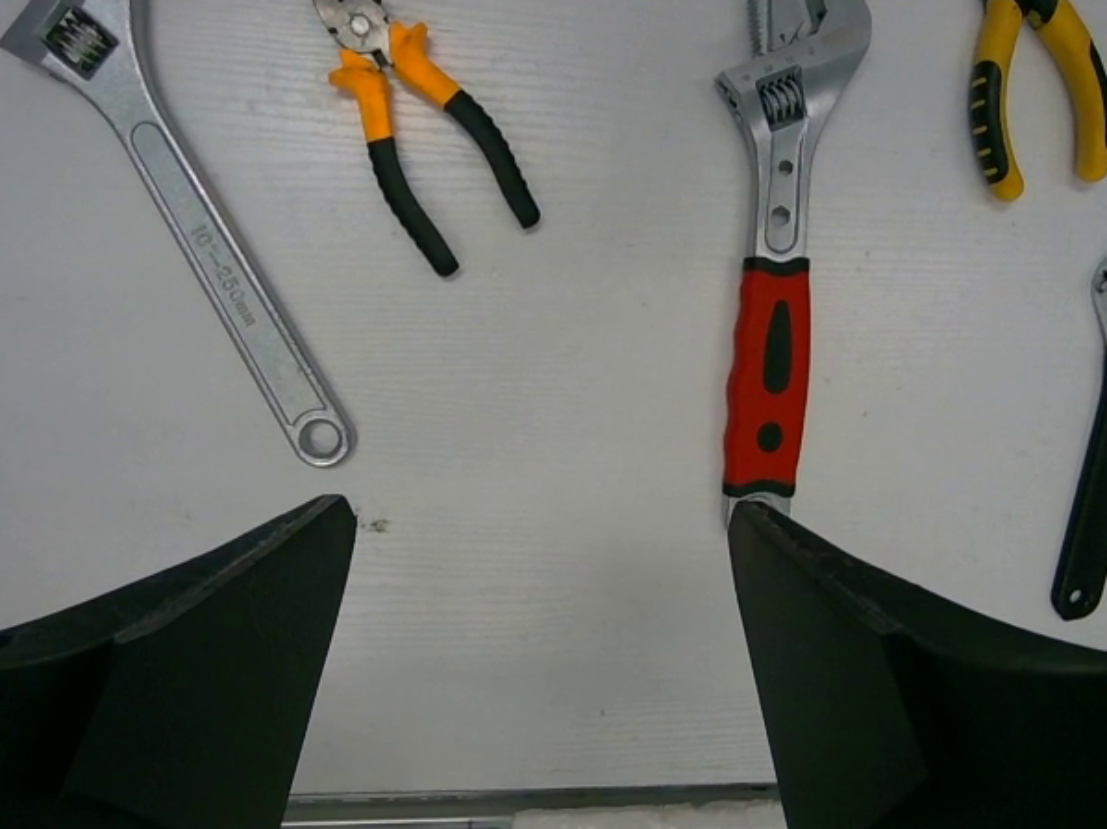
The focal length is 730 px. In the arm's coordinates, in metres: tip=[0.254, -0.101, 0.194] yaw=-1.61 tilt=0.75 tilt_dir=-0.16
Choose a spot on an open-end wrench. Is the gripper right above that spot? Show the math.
Open-end wrench: pixel (82, 26)
Where the gripper would land: (509, 415)
Error right in the image: about -0.164 m
Error up in the image: about 0.153 m
Image right, in the arm's axes = (cos(yaw), sin(yaw)) = (cos(-1.61), sin(-1.61)) = (-0.039, -0.999)
Image up, in the arm's axes = (-sin(yaw), cos(yaw)) = (0.999, -0.039)
Move = error right * image right + error up * image up = -0.164 * (-0.039, -0.999) + 0.153 * (0.999, -0.039) = (0.159, 0.158) m
Goal = tip + move = (0.254, -0.101) + (0.159, 0.158) = (0.413, 0.057) m
Length of the move = sqrt(0.159^2 + 0.158^2) = 0.224 m
Lined up (within 0.02 m)? 0.224 >= 0.02, so no
